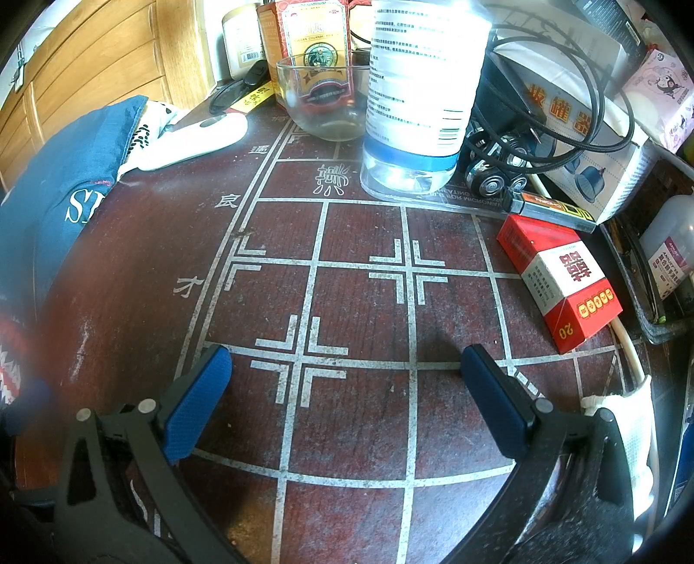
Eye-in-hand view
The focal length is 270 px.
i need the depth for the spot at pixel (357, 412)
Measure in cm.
11.4 cm.
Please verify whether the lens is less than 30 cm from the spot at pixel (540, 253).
Yes.
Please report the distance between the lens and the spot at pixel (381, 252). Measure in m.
0.169 m.
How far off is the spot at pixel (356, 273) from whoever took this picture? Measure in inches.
6.3 in.
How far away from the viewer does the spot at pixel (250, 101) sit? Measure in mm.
300 mm.
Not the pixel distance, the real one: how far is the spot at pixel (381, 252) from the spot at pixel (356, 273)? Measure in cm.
2.4 cm.
